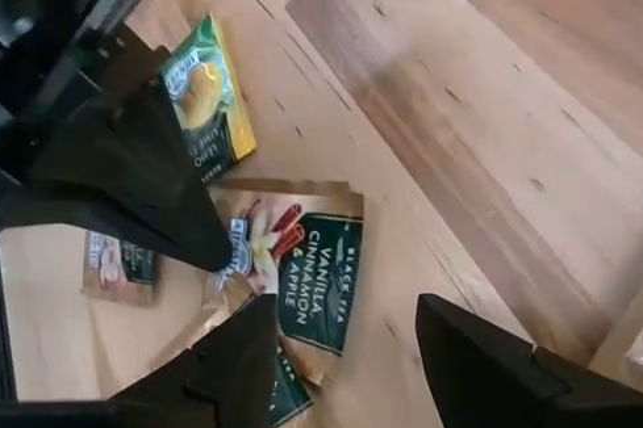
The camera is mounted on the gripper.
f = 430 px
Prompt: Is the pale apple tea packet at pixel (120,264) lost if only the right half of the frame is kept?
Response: Yes

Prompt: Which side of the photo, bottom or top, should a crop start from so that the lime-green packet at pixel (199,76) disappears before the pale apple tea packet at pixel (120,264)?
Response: Top

